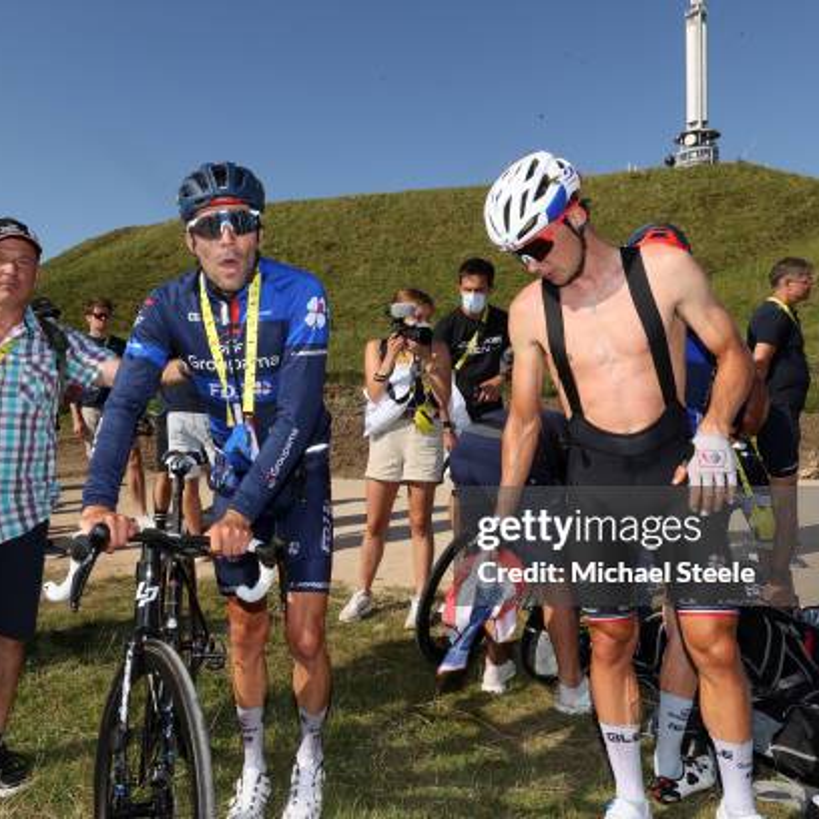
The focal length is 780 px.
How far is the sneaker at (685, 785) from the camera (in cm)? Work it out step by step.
Edge pixels: (652, 792), (716, 766)
True span parallel to the image plane ≈ 32.2 cm
Span in the image = √((716 − 652)² + (792 − 766)²) = 69 px
Depth = focal length × true span ÷ span in the image = 780 × 32.2 ÷ 69 = 364.0 cm
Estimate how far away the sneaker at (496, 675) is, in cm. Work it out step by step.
Edge pixels: (482, 675), (515, 675)
True span parallel to the image plane ≈ 20.6 cm
Span in the image = 515 − 482 = 33 px
Depth = focal length × true span ÷ span in the image = 780 × 20.6 ÷ 33 = 486.9 cm
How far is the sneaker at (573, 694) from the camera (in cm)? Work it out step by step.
Edge pixels: (585, 677), (585, 715)
True span parallel to the image plane ≈ 22.0 cm
Span in the image = 715 − 677 = 38 px
Depth = focal length × true span ÷ span in the image = 780 × 22.0 ÷ 38 = 451.6 cm
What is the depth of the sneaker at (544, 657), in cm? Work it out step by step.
Edge pixels: (544, 631), (544, 677)
True span parallel to the image plane ≈ 29.3 cm
Span in the image = 677 − 631 = 46 px
Depth = focal length × true span ÷ span in the image = 780 × 29.3 ÷ 46 = 496.8 cm
